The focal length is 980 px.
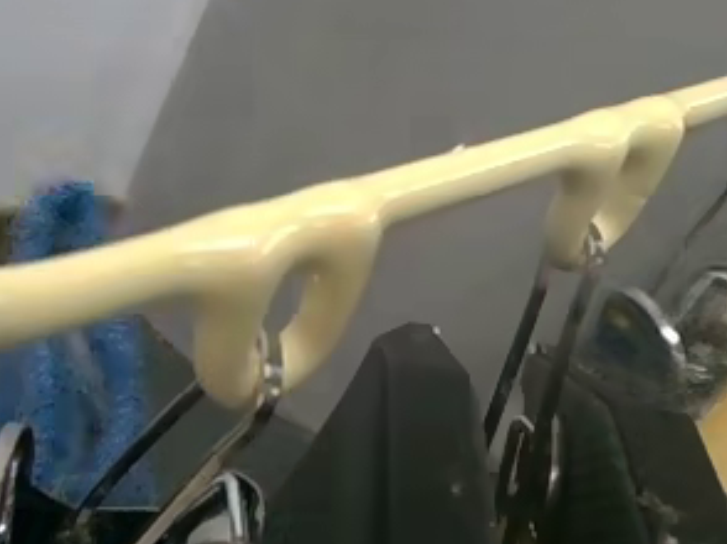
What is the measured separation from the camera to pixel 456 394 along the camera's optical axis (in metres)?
0.081

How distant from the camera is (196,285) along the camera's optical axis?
0.250ft

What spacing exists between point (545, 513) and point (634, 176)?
41 mm

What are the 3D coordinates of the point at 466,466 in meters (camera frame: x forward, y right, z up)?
(0.073, 0.008, -0.015)

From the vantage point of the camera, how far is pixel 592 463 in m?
0.078

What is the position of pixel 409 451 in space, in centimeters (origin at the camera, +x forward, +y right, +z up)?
(7.3, 0.3, -1.4)

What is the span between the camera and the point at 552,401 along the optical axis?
0.276 feet

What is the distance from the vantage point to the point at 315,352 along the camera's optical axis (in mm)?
87

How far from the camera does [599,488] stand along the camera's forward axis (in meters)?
0.075

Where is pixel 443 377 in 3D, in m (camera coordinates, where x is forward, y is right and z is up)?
(0.082, 0.007, -0.009)

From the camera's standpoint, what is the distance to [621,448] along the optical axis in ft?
0.250

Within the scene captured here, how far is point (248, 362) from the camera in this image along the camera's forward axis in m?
0.080

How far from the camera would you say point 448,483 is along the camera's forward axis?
7.1 cm
